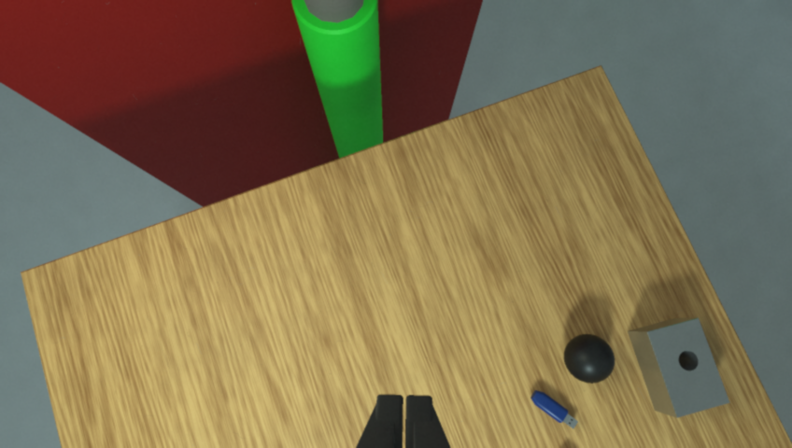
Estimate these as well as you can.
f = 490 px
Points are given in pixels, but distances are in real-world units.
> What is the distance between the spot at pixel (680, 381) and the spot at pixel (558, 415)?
0.11 m
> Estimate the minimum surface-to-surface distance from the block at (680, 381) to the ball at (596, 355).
0.03 m
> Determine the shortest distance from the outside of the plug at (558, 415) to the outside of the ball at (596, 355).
0.03 m
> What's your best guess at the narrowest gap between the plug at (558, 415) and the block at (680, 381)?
0.07 m
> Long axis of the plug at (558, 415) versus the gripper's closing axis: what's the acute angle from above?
35 deg
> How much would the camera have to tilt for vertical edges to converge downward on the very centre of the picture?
11 deg
